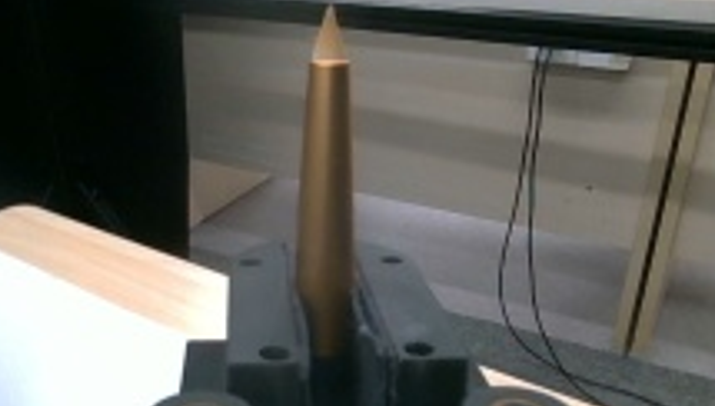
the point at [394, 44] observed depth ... 154 centimeters
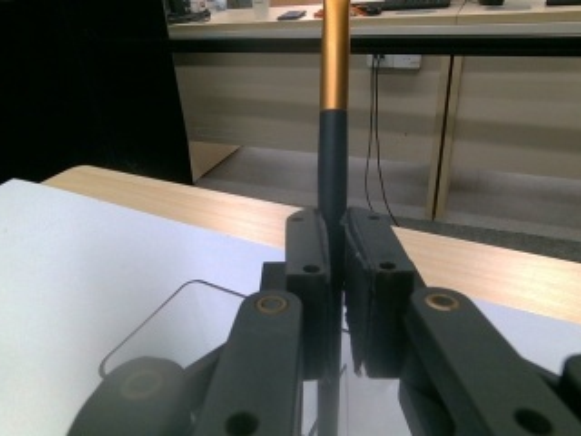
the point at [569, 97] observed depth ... 114 centimeters
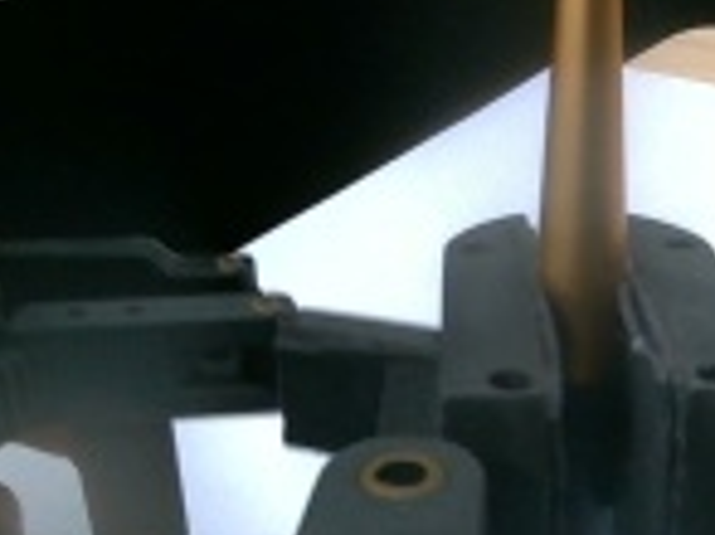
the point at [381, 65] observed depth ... 143 centimeters
